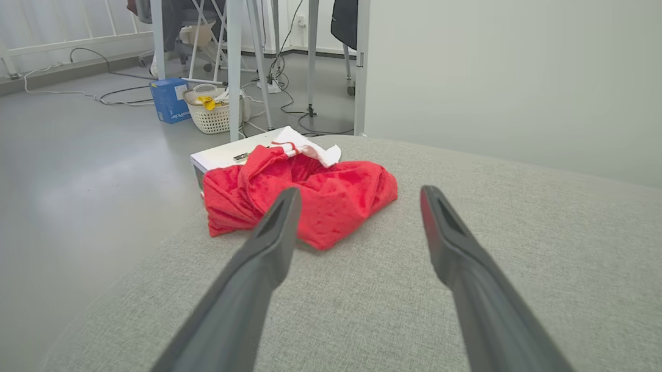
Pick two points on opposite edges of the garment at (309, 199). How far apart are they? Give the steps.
Real span ≈ 17.0 cm
Opposite edges: (203, 186), (380, 208)
Apparent span = √((380 - 203)² + (208 - 186)²) = 178 px
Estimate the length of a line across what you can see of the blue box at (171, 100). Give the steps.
Real span ≈ 19.6 cm
Opposite edges: (167, 78), (176, 122)
Apparent span = √((176 - 167)² + (122 - 78)²) = 45 px
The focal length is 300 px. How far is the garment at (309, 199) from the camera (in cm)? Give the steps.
Distance from the camera = focal length · real span / apparent span = 300 · 17.0 / 178 = 28.7 cm
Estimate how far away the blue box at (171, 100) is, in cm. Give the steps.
Distance from the camera = focal length · real span / apparent span = 300 · 19.6 / 45 = 130.7 cm
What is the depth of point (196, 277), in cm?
25.1
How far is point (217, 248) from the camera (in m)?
0.28
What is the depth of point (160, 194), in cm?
93.9
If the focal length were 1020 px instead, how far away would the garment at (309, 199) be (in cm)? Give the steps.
Distance from the camera = focal length · real span / apparent span = 1020 · 17.0 / 178 = 97.4 cm
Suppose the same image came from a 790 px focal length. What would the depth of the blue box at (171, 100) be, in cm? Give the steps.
Distance from the camera = focal length · real span / apparent span = 790 · 19.6 / 45 = 344.1 cm
